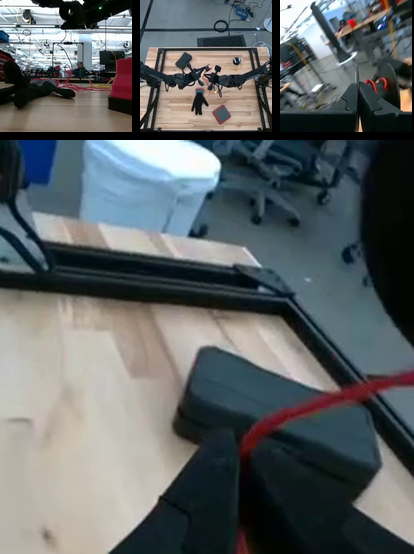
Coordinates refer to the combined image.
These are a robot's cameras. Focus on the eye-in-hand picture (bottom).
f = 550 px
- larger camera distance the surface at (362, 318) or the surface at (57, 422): the surface at (362, 318)
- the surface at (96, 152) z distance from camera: 61.2 in
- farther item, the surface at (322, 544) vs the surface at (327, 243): the surface at (327, 243)
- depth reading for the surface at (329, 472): 15.9 in
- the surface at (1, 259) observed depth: 19.1 in
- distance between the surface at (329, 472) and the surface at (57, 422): 7.9 in
